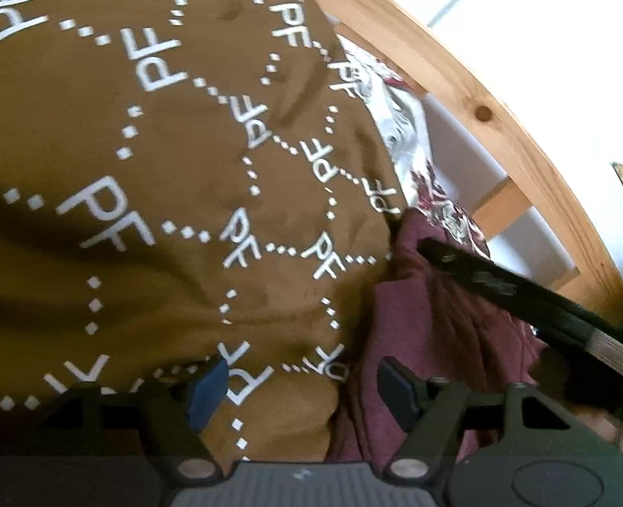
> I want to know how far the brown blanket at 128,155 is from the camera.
12.2 centimetres
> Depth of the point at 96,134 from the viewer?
11.1 centimetres
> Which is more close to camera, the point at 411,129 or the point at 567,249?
the point at 411,129
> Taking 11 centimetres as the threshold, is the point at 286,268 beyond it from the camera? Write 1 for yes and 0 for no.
1
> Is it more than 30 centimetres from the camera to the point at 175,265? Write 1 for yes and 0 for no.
0
